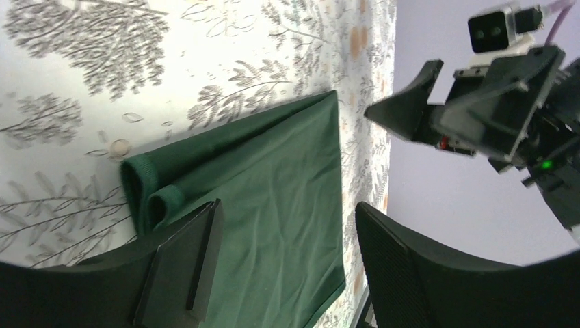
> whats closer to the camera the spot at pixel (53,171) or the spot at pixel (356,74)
the spot at pixel (53,171)
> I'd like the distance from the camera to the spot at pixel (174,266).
8.9 cm
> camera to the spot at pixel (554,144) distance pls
31.5 cm
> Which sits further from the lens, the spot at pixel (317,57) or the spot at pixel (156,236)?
the spot at pixel (317,57)
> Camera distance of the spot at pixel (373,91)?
47.0 cm
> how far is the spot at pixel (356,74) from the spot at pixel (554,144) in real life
23.3 cm
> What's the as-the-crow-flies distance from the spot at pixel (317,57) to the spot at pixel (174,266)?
24.0 cm
